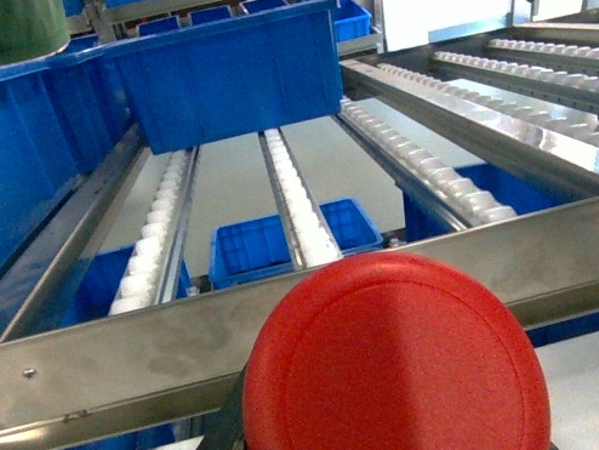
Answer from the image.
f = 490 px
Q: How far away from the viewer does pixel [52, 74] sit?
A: About 69 cm.
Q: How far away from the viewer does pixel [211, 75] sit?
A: About 75 cm.
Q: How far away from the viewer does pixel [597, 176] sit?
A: About 36 cm.
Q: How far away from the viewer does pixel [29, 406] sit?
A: About 32 cm.
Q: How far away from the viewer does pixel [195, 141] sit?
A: About 80 cm.
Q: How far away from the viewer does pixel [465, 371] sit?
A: About 6 cm.
